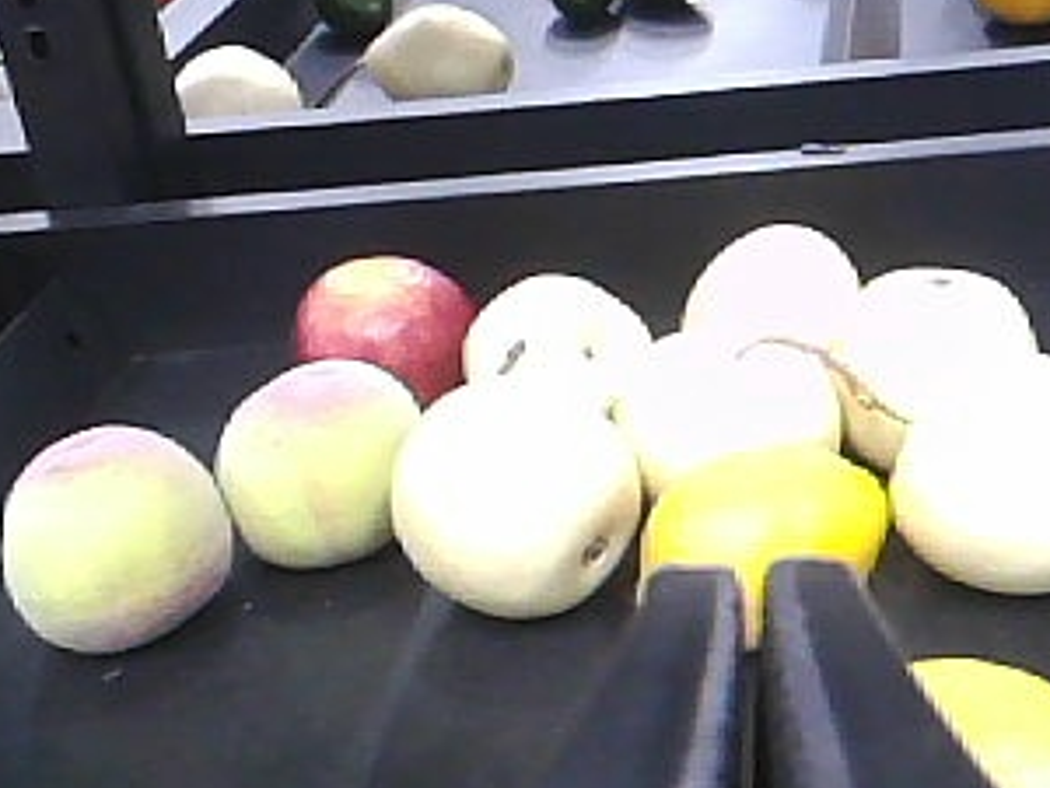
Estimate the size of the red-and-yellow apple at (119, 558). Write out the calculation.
Actual size ≈ 7.8 cm
Opposite edges: (70, 434), (152, 639)
Size in pixels = √((152 - 70)² + (639 - 434)²) = 221 px
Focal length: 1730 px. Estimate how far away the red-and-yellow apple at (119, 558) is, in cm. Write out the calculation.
Distance = focal length · actual size / size in pixels = 1730 · 7.8 / 221 = 61.1 cm
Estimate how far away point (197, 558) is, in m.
0.61
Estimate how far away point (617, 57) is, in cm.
119.0
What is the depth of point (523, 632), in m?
0.60
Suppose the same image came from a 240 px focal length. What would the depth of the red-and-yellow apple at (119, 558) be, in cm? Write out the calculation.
Distance = focal length · actual size / size in pixels = 240 · 7.8 / 221 = 8.5 cm
